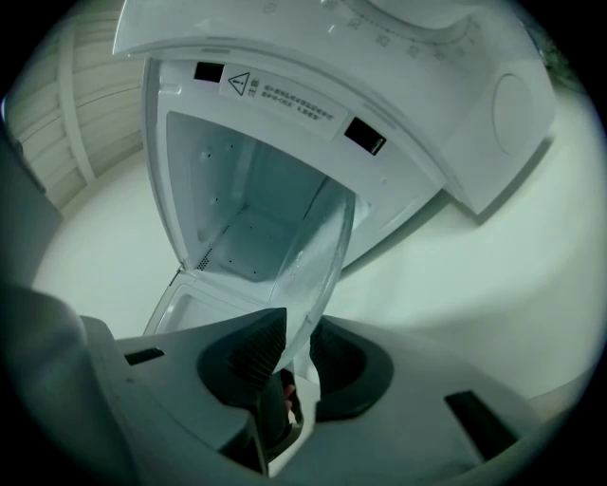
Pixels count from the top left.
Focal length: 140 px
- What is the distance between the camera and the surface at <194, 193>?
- 17.0 centimetres
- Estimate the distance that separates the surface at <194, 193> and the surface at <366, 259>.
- 24.2 centimetres
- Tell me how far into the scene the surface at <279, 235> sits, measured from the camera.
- 44.2 centimetres
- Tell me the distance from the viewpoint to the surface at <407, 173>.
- 7.2 centimetres
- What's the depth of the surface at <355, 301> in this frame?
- 14.4 centimetres
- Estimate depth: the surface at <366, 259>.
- 15.7 centimetres
